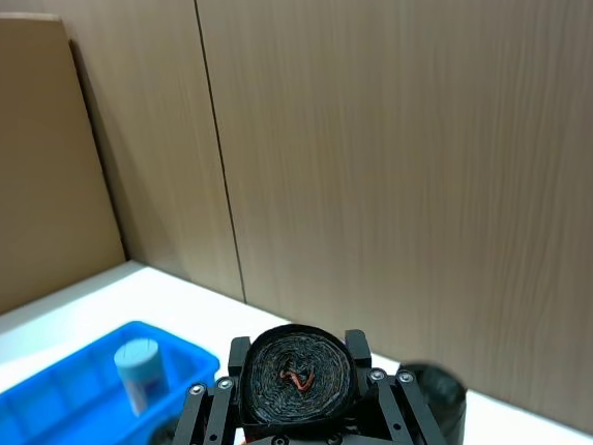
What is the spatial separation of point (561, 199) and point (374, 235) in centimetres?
19.6

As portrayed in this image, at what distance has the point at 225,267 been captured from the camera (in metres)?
0.713

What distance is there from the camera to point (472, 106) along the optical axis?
1.213 feet

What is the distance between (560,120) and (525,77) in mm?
45

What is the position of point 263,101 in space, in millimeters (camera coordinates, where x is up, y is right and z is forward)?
(157, -43, 531)

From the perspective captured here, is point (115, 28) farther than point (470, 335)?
Yes

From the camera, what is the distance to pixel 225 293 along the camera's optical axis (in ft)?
2.426

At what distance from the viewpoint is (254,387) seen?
13.0cm

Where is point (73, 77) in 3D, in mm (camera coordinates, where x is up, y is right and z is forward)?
(288, -440, 790)

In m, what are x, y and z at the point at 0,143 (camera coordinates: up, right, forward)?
(0.141, -0.529, 0.711)

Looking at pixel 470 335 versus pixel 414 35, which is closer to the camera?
pixel 414 35

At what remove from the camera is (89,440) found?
1.493 feet

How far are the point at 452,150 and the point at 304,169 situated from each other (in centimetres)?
19.0

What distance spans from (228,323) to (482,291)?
39.5cm

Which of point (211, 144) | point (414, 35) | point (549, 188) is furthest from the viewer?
point (211, 144)

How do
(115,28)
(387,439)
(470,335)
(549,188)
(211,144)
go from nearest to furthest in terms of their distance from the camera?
(387,439)
(549,188)
(470,335)
(211,144)
(115,28)

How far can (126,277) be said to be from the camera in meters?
0.853

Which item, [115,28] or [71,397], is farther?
[115,28]

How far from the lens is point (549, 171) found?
1.141 ft

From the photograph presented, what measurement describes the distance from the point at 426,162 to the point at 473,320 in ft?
0.582

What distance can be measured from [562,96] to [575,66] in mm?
23

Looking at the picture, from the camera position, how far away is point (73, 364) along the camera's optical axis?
487mm

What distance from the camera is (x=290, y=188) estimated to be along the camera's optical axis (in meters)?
0.551
